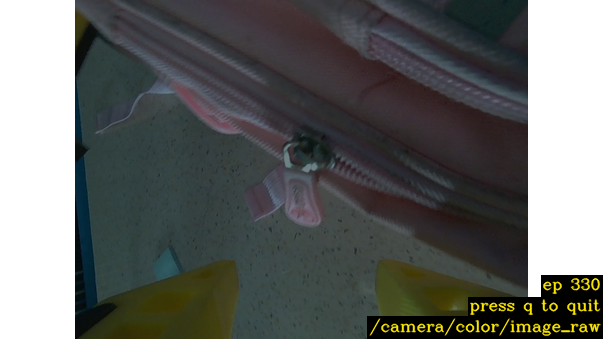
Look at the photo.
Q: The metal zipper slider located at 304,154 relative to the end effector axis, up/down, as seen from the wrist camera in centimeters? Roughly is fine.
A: I'd say 4 cm up.
